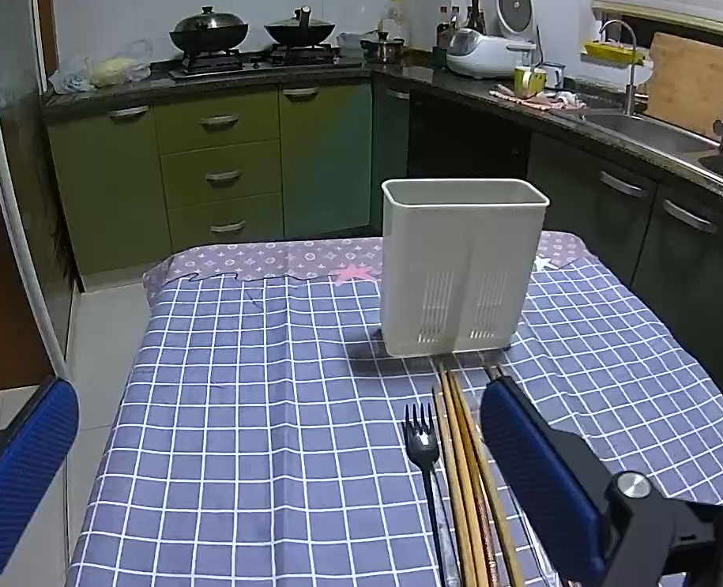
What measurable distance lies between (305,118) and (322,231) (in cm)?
51.9

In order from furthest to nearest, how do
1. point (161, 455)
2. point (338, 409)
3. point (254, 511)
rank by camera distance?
point (338, 409) → point (161, 455) → point (254, 511)

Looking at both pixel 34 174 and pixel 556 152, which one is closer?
pixel 556 152

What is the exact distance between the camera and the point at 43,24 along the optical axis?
140.8 centimetres

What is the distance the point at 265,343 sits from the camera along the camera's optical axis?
0.480m

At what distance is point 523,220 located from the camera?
0.400 meters

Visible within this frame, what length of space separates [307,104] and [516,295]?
5.062ft

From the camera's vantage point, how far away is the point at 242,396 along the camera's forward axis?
1.360ft

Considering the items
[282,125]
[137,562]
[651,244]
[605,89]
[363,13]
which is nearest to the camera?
[137,562]

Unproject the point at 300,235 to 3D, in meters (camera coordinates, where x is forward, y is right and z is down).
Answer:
(2.076, -0.261, -0.252)

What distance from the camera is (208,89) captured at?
1.571 metres

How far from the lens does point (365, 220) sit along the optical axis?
2.183 meters

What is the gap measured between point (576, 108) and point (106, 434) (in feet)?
5.319

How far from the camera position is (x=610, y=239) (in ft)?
3.338

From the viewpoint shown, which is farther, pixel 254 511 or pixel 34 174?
pixel 34 174

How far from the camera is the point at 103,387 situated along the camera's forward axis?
4.432 ft

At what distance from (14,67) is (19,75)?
0.056 meters

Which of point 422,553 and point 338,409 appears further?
point 338,409

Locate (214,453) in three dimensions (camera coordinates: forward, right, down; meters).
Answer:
(0.358, -0.112, 0.129)

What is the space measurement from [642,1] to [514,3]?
537 mm

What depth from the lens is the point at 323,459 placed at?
36.3 cm

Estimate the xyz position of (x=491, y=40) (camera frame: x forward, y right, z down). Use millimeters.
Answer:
(1524, 495, -874)

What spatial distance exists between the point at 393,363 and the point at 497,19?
1.844 meters
